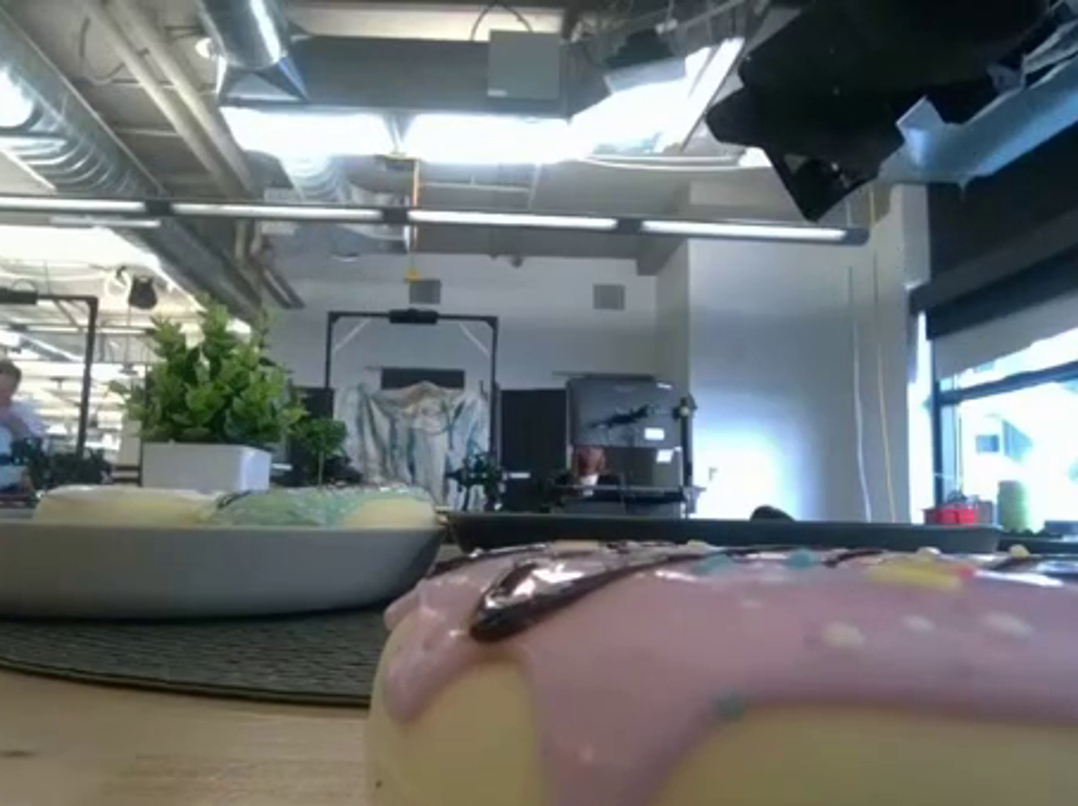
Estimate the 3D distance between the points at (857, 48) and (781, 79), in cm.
2.3
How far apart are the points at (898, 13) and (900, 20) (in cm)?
0.3
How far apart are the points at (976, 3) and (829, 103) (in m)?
0.05
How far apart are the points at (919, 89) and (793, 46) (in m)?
0.08
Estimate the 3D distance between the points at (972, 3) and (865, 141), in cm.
5.1
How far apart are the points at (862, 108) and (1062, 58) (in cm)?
7.8
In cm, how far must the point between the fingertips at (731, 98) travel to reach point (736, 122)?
1.3
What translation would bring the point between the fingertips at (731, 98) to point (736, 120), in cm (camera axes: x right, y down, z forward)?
0.5, 0.2, 1.1
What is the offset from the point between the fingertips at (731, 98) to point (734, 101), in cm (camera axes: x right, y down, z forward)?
0.5, -0.5, 1.3
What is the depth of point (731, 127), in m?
0.26
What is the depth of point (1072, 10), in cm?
24.3
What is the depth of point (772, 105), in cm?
26.3
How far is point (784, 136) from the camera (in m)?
0.26
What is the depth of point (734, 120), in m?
0.26
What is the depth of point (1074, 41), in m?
0.27
